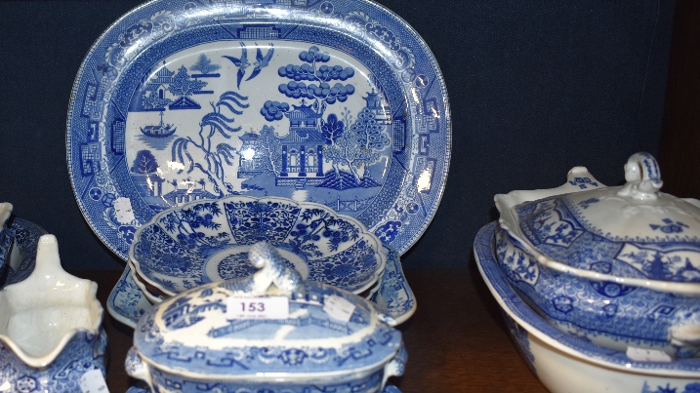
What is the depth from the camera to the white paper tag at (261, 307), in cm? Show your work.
Opposite edges: (226, 308), (288, 307)
Actual span across the line of sight ≈ 6.2 cm
Apparent span = √((288 - 226)² + (308 - 307)²) = 62 px
Focal length ≈ 720 px
Distance = focal length · actual span / apparent span = 720 · 6.2 / 62 = 72.0 cm
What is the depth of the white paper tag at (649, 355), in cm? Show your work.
Opposite edges: (625, 352), (672, 359)
Actual span across the line of sight ≈ 4.8 cm
Apparent span = √((672 - 625)² + (359 - 352)²) = 48 px
Distance = focal length · actual span / apparent span = 720 · 4.8 / 48 = 72.0 cm
